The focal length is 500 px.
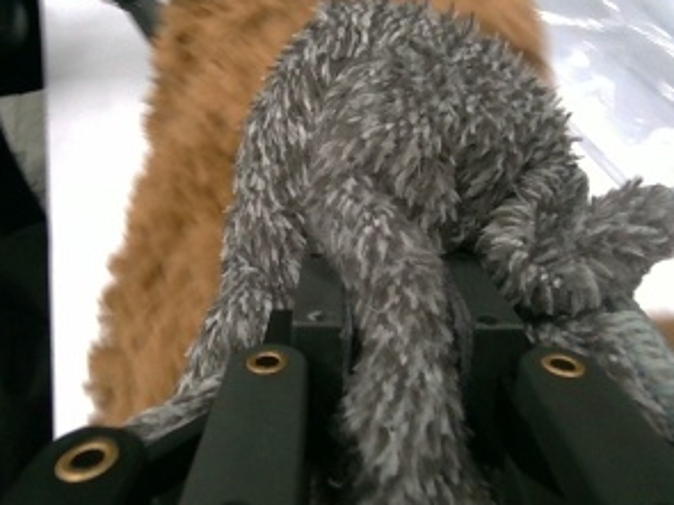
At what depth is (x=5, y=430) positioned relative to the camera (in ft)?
0.939

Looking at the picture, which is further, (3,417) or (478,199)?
(3,417)

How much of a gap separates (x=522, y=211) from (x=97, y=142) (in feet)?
1.051

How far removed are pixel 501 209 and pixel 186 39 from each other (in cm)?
14.9

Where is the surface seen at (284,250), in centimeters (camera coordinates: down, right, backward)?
(0.0, -1.0, -9.5)

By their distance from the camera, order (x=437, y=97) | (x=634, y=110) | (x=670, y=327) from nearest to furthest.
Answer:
(x=437, y=97) < (x=670, y=327) < (x=634, y=110)

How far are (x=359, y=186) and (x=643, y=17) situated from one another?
0.336 metres

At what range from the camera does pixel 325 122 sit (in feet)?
0.313

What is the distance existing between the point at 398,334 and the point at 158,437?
0.119ft

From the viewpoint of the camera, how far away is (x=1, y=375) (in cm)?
29.9

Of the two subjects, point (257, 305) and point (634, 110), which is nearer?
point (257, 305)

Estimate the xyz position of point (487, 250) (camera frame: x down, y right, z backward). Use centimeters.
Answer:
(0.0, 2.8, -9.3)

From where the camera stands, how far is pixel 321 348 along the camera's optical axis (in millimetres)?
74

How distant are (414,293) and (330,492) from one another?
0.102ft

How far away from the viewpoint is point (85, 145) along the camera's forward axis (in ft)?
1.102

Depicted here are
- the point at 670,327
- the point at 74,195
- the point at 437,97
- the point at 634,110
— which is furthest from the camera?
the point at 74,195

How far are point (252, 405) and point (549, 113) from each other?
79 mm

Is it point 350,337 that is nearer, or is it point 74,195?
point 350,337

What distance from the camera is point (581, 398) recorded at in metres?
0.062

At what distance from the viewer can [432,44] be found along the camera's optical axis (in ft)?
0.332

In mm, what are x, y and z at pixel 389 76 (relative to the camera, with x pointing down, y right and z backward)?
(-34, 10, -95)

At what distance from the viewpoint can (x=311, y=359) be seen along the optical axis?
75 mm

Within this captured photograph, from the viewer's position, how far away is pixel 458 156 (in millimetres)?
91
